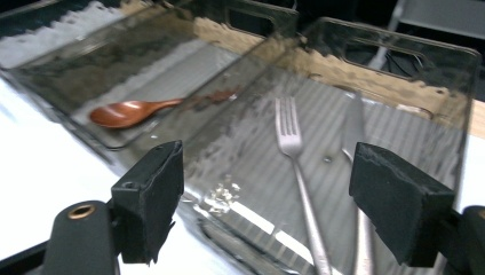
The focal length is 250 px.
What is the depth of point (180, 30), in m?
0.379
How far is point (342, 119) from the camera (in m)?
0.276
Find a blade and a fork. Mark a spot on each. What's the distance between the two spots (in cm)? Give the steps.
Blade: at (354, 134), depth: about 26.1 cm
Fork: at (289, 143), depth: about 25.6 cm
Difference in the image plane: about 6.9 cm
Depth difference = 26.1 - 25.6 = 0.5 cm
Straight-line distance = sqrt(difference in the image plane^2 + depth difference^2) = sqrt(6.9^2 + 0.5^2) = 6.9 cm
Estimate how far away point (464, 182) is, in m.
0.217
